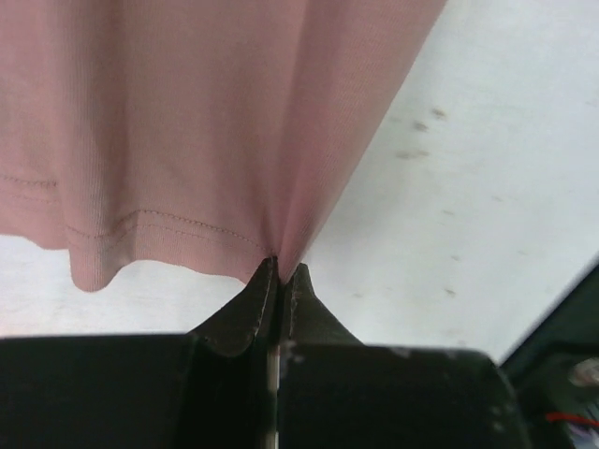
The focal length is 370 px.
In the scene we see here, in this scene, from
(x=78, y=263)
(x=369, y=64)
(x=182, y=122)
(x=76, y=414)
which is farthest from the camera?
(x=78, y=263)

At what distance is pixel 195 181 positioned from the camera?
14.1cm

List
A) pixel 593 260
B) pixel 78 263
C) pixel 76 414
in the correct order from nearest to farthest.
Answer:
pixel 76 414 → pixel 78 263 → pixel 593 260

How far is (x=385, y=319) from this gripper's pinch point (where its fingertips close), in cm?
8.0

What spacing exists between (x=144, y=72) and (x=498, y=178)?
13.8 cm

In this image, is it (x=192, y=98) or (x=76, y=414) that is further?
(x=192, y=98)

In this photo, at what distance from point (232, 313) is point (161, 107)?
0.252 feet

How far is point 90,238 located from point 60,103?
0.05 metres

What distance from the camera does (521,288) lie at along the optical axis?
19.2 cm

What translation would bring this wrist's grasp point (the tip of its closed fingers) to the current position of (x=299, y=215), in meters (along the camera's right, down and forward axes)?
(0.006, -0.022, -0.018)

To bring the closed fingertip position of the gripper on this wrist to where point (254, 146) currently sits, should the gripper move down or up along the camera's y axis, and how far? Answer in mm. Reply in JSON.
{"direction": "up", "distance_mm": 47}

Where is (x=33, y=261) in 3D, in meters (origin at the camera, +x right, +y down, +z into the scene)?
(-0.117, 0.014, 0.160)

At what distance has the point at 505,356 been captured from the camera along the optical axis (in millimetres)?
233

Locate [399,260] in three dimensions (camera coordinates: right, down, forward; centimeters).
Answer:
(4.8, 1.5, 17.4)

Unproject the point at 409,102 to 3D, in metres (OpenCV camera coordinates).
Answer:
(0.039, -0.044, 0.127)

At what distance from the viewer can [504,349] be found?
22.8cm

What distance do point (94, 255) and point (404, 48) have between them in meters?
0.14

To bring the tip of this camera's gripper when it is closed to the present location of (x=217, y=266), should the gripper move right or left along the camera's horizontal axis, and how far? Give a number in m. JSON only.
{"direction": "left", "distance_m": 0.031}

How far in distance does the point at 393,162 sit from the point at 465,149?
0.091 ft

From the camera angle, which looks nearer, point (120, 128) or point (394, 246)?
point (120, 128)

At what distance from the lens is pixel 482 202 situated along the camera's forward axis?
0.510 feet

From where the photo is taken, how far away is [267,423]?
79mm

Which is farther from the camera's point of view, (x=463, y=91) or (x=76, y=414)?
(x=463, y=91)

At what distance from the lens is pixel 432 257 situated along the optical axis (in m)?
0.17

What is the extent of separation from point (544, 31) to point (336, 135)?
7.3 cm

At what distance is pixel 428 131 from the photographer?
13.4 centimetres

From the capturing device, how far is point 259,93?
0.400ft
